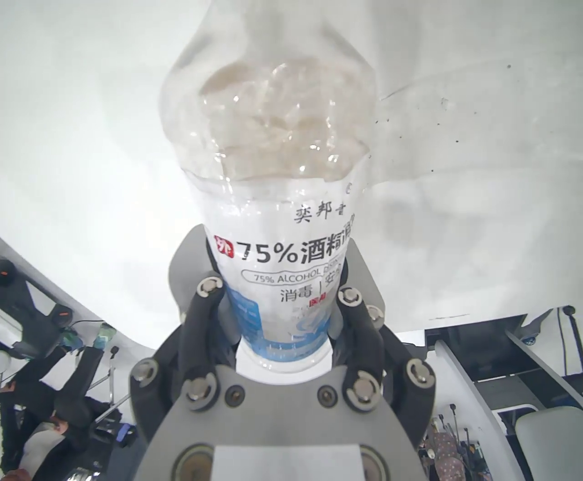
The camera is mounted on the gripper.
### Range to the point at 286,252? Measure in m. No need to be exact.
~0.07 m

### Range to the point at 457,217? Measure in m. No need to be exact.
~0.13 m

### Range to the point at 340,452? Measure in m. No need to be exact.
~0.05 m

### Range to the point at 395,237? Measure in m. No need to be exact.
~0.14 m

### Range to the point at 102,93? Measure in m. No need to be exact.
~0.10 m

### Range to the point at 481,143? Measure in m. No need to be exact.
~0.10 m

